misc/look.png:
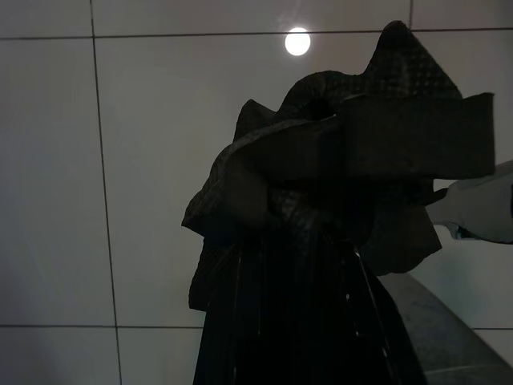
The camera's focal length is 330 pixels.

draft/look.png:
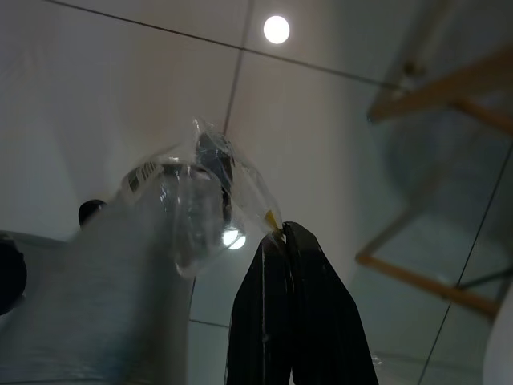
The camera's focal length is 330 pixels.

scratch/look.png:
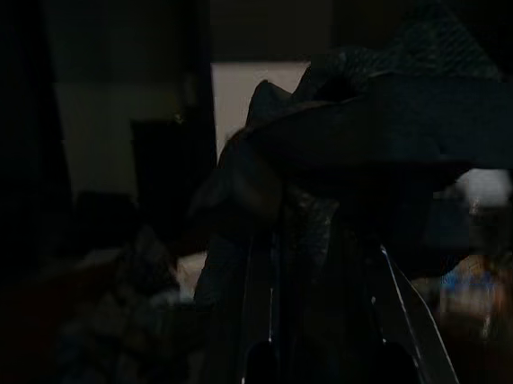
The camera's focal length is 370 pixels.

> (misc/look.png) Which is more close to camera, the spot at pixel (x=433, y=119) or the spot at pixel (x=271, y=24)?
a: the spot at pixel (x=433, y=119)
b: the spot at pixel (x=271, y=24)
a
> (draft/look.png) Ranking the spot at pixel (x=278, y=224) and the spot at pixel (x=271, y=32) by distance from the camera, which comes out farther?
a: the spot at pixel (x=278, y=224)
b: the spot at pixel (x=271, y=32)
b
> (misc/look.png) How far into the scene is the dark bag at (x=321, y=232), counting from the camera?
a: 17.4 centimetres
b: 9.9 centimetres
b
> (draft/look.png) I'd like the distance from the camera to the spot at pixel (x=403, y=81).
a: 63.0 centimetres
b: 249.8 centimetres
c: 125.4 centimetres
a
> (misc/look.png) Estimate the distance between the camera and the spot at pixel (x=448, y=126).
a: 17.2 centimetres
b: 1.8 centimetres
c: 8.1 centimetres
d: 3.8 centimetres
c
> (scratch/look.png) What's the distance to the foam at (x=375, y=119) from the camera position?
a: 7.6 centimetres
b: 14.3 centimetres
a
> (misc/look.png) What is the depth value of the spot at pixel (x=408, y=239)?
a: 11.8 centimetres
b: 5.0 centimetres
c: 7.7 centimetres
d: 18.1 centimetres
a
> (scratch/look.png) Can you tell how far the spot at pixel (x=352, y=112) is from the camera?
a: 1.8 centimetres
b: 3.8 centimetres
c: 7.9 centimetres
c
